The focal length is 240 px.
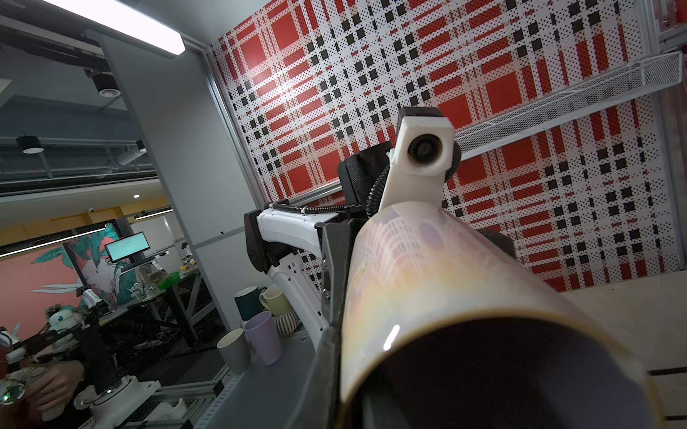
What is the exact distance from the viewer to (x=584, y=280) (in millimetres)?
639

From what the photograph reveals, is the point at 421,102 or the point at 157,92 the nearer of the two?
the point at 421,102

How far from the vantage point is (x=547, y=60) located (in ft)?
1.849

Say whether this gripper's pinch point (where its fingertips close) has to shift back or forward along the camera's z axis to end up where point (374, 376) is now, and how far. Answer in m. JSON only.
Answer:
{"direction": "back", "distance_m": 0.027}

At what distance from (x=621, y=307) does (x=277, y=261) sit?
0.713 meters

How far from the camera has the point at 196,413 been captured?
2.160 ft

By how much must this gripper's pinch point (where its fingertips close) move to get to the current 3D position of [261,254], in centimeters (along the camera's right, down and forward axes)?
(-16.6, 3.0, 37.1)

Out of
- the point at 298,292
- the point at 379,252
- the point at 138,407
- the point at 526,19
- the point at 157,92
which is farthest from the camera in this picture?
the point at 157,92

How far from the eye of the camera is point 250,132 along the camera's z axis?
2.551ft

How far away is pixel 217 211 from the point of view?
2.923ft

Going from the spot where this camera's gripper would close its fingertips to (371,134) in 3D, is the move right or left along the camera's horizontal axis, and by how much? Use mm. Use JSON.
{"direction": "right", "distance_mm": 68}

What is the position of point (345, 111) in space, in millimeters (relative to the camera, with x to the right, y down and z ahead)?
(-6, -267, 694)

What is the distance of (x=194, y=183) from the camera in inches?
34.99

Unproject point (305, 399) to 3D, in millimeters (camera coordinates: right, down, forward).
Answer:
(-11, 46, 61)

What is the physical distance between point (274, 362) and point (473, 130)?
84.8 cm

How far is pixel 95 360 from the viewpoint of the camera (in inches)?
28.39

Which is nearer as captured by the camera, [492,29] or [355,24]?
[492,29]

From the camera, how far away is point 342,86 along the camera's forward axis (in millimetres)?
681

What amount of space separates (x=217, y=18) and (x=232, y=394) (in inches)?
40.07

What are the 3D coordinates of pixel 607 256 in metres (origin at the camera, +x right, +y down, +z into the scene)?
(0.665, 0.112, 0.615)

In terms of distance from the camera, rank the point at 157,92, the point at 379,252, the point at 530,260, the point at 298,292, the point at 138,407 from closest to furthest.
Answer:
the point at 379,252, the point at 298,292, the point at 530,260, the point at 138,407, the point at 157,92

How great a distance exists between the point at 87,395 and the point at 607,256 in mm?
1509

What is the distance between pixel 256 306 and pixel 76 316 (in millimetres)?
512

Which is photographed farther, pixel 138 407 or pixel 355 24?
pixel 138 407

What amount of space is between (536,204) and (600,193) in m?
0.136

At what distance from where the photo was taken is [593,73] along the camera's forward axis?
1.798ft

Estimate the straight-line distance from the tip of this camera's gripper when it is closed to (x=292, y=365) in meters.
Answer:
0.732
